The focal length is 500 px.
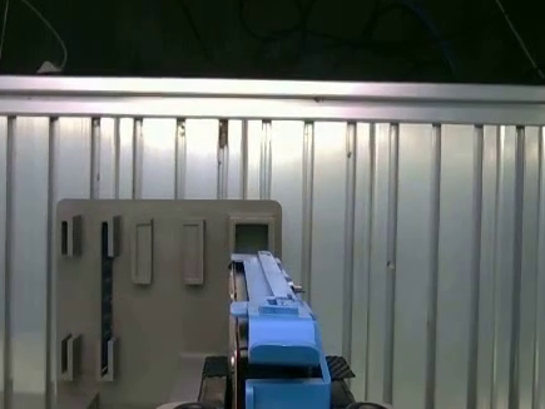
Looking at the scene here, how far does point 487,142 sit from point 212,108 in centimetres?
26.0

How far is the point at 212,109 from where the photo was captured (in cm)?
45.9

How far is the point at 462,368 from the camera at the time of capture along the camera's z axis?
18.95 inches

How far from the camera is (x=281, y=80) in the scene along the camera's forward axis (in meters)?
0.462

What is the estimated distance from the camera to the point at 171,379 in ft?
1.499

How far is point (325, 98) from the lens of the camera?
18.36 inches

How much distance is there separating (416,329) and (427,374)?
4.4 cm

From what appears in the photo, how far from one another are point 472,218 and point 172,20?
1.033 metres

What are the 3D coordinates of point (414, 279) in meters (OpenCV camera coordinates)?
(0.132, 0.069, 0.476)

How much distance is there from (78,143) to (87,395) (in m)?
0.230

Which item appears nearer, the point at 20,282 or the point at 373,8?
the point at 20,282

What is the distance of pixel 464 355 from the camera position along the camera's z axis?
481mm

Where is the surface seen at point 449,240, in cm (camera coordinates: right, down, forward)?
(16.5, 3.3, 47.7)

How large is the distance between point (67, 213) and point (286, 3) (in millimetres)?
1026

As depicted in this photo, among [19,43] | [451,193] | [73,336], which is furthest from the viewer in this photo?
[19,43]

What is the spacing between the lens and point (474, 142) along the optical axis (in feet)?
1.560

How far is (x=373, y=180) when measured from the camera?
1.547 feet

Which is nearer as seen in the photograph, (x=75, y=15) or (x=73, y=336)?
(x=73, y=336)

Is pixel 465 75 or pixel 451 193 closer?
pixel 451 193

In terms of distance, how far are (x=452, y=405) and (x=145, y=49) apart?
1105 mm

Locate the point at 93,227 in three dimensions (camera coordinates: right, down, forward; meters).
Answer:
(-0.164, 0.021, 0.445)

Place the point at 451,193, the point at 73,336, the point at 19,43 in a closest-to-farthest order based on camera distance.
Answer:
the point at 73,336, the point at 451,193, the point at 19,43

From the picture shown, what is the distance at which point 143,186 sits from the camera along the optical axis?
45.7cm
